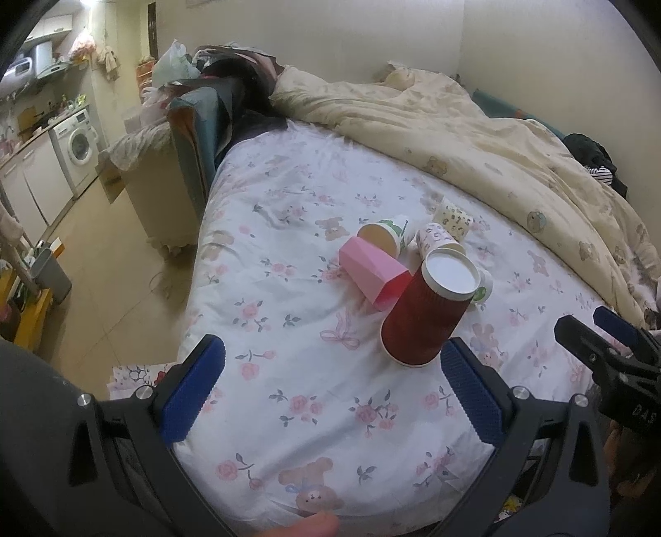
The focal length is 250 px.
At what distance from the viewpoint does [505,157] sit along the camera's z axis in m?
0.618

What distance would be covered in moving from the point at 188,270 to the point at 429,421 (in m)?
1.006

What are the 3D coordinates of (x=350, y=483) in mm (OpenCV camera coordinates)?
(17, 198, 169)

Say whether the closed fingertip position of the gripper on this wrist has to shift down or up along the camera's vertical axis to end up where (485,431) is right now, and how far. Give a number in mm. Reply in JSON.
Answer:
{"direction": "down", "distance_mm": 22}

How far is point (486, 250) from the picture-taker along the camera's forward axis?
1.389 ft

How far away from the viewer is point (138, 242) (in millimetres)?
1037

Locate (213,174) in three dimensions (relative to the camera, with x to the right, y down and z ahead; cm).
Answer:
(-28.2, -21.7, 53.5)

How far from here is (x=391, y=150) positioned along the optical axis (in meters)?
0.639

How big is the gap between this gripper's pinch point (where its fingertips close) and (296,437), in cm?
15.2

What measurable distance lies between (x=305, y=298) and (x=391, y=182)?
38.3 centimetres

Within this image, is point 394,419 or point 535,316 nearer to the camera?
point 394,419

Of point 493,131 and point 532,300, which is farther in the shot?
point 493,131

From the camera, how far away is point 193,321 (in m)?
0.278

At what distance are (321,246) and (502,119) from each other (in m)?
0.979

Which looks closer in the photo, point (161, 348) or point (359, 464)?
point (359, 464)

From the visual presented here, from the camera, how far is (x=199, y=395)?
8.0cm

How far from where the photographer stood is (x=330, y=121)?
2.540 feet

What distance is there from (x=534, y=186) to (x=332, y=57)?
4.530ft

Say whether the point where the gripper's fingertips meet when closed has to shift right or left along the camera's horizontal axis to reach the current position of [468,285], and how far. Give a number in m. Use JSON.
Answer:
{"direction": "right", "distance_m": 0.123}

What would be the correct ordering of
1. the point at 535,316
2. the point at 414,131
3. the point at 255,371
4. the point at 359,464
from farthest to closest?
the point at 414,131, the point at 535,316, the point at 255,371, the point at 359,464

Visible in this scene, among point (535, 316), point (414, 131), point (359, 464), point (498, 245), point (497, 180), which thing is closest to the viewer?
point (359, 464)

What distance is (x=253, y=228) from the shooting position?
0.413m

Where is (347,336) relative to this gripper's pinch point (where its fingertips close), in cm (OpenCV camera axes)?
(1.9, 5.0, 16.6)

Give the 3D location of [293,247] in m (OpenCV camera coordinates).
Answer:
(-0.060, -0.029, 0.399)

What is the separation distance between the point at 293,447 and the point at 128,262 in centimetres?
123.6

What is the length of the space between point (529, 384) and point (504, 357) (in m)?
0.057

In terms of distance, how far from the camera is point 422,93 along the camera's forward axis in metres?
1.031
